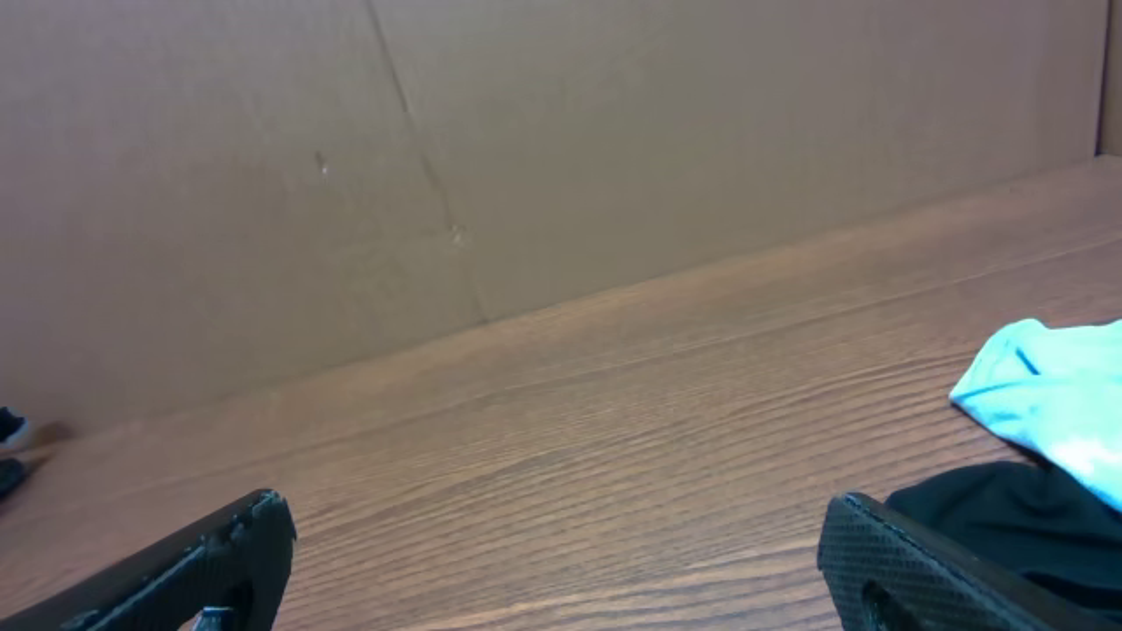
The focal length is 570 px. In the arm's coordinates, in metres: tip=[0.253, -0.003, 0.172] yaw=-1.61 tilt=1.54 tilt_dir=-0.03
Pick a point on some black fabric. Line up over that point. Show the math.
Black fabric: at (1019, 514)
Spot straight below the gripper: below the image
Error right in the image: about 0.167 m
Error up in the image: about 0.121 m
Image right, in the arm's axes = (cos(yaw), sin(yaw)) = (cos(-1.61), sin(-1.61)) = (-0.039, -0.999)
Image up, in the arm's axes = (-sin(yaw), cos(yaw)) = (0.999, -0.039)
Move = error right * image right + error up * image up = 0.167 * (-0.039, -0.999) + 0.121 * (0.999, -0.039) = (0.114, -0.172) m
New position = tip + move = (0.253, -0.003) + (0.114, -0.172) = (0.367, -0.175) m
Length of the move = sqrt(0.114^2 + (-0.172)^2) = 0.206 m
Lined up already (within 0.02 m)? 0.206 >= 0.02, so no
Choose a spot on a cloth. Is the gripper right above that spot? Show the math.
Cloth: at (1038, 388)
Spot straight below the gripper: below the image
Error right in the image: about 0.218 m
Error up in the image: about 0.183 m
Image right, in the arm's axes = (cos(yaw), sin(yaw)) = (cos(-1.61), sin(-1.61)) = (-0.039, -0.999)
Image up, in the arm's axes = (-sin(yaw), cos(yaw)) = (0.999, -0.039)
Move = error right * image right + error up * image up = 0.218 * (-0.039, -0.999) + 0.183 * (0.999, -0.039) = (0.174, -0.225) m
New position = tip + move = (0.253, -0.003) + (0.174, -0.225) = (0.427, -0.228) m
Length of the move = sqrt(0.174^2 + (-0.225)^2) = 0.284 m
Lined up (within 0.02 m)? 0.284 >= 0.02, so no
